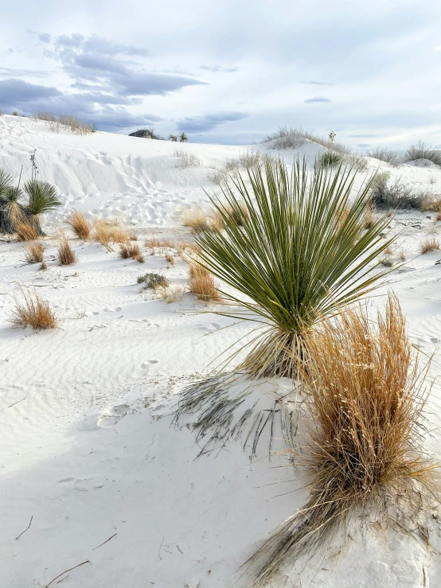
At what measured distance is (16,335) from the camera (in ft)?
18.4

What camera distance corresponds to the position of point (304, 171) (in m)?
2.86

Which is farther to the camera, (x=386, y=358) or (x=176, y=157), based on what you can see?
(x=176, y=157)

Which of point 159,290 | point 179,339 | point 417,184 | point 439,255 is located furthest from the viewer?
point 417,184

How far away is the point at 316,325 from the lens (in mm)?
3061

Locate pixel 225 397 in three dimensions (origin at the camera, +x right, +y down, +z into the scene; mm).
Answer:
(36, 713, 3033)

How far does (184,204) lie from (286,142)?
12.2m

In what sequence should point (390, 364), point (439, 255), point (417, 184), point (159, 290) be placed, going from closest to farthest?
point (390, 364) < point (159, 290) < point (439, 255) < point (417, 184)

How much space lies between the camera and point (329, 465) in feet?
6.82

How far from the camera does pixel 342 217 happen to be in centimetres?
304

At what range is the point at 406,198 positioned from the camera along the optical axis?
14.1m

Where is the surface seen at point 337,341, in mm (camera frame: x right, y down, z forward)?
(584, 238, 2189)

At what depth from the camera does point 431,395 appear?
9.89ft

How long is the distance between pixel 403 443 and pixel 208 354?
3111 mm

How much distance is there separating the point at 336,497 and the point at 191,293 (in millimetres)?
5170

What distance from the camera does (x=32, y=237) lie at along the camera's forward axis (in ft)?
37.2

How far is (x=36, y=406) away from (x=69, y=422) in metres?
0.54

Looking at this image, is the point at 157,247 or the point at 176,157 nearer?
the point at 157,247

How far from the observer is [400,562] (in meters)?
1.77

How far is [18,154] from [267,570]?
19.2m

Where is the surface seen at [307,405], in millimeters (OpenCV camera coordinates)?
(457, 584, 2309)

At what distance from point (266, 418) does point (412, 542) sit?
1.00m

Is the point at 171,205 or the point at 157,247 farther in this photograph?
the point at 171,205
